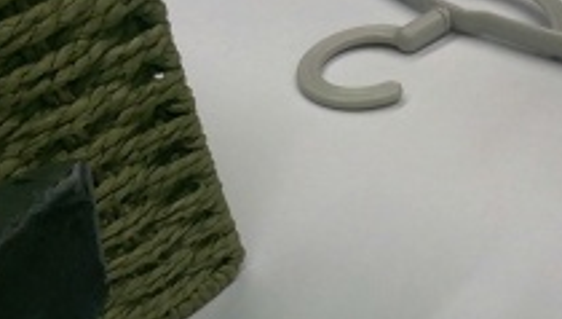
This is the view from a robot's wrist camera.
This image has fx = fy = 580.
**Less than 0.7 m between the lens and the spot at pixel 418,52?**
yep

**What's the range from the camera to the spot at pixel 453,36? In m, please. Leave out the unit.**
0.301

**Estimate the distance from the camera to the spot at pixel 557,121. In m, please. Leave out the unit.**
0.233

**From where this photo was taken, how far away is the spot at pixel 327,62? In m, please. Leave out the unit.**
0.299

**In this picture, how far from the camera is the spot at pixel 231,132? In m, please. Leave out the unit.**
0.263

**the depth at the spot at pixel 250,199? In m, please. Leave out the unit.**
0.225

**How far back from the lens is the spot at pixel 359,159? In m, please. Leave out the unit.**
0.233

